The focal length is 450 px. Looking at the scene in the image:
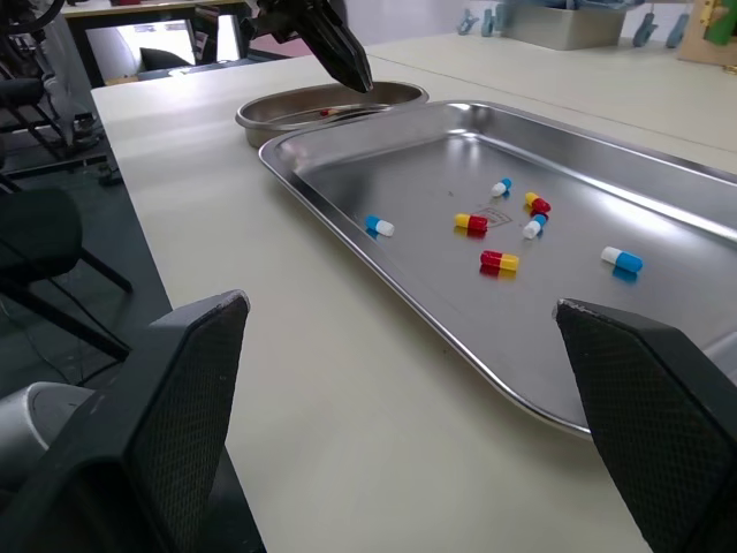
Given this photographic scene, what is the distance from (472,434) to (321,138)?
0.254 meters

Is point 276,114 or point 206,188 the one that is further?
point 276,114

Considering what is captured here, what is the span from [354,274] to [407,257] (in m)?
0.031

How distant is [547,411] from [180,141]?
0.408m

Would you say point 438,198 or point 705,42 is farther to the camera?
point 705,42

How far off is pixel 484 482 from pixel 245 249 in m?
0.178

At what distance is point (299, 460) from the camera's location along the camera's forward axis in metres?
0.146

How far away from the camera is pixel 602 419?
8.3 centimetres

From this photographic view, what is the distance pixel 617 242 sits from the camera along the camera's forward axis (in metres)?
0.240

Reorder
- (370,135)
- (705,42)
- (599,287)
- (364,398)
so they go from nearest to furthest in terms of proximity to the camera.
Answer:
(364,398), (599,287), (370,135), (705,42)

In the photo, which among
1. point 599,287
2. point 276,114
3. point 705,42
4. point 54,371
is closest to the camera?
point 599,287

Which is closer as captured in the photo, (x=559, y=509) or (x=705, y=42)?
(x=559, y=509)

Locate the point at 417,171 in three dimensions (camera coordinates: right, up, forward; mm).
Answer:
(35, 81, 329)

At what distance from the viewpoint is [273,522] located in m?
0.130

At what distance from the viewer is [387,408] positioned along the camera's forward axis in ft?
0.526

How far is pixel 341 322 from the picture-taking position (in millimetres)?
200

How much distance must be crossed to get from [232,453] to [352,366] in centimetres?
5.4

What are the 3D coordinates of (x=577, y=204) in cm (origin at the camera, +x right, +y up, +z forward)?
(12.9, 4.7, 27.6)

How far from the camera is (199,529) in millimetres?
71

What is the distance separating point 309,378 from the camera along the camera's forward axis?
0.570 feet

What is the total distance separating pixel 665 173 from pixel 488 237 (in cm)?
11.5

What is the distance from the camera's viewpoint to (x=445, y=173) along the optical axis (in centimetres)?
32.3

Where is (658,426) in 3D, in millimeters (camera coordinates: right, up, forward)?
(44, -22, 68)
